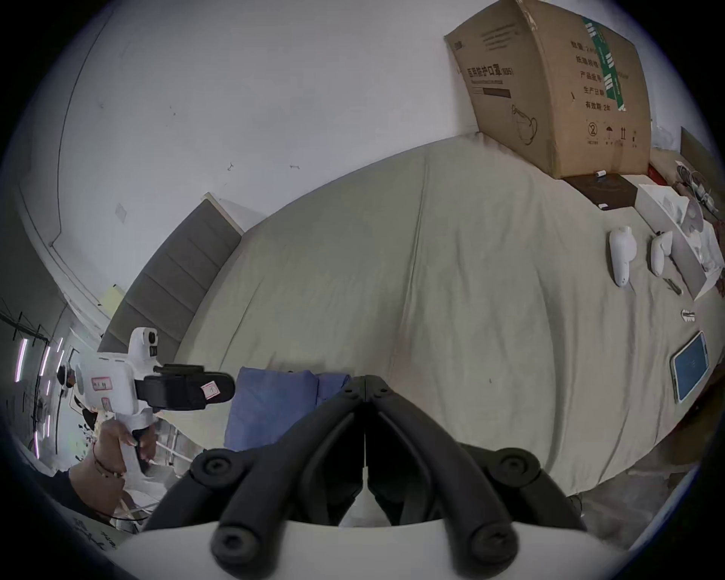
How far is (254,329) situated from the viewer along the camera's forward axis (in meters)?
0.498

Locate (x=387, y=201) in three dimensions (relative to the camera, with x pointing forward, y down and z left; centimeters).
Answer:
(59.5, -26.4, -7.3)

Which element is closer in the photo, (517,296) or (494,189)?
(517,296)

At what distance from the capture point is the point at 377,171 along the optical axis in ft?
2.673

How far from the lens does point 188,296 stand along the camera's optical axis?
32.83 inches

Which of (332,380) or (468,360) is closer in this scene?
(468,360)

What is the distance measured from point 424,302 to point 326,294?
8.32 inches

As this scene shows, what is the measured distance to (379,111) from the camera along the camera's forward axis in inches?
29.09

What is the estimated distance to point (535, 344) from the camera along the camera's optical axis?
210 millimetres

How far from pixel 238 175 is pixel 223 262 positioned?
512 millimetres

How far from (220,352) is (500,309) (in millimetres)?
671

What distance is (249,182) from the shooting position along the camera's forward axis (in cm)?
101.8

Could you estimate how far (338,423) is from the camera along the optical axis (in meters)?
0.071

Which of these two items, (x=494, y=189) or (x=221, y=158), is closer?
(x=494, y=189)

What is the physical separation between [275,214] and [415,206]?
0.914 m

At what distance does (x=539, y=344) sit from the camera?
0.678 feet

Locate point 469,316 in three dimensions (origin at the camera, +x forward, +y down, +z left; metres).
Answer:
(0.279, 0.038, -0.153)
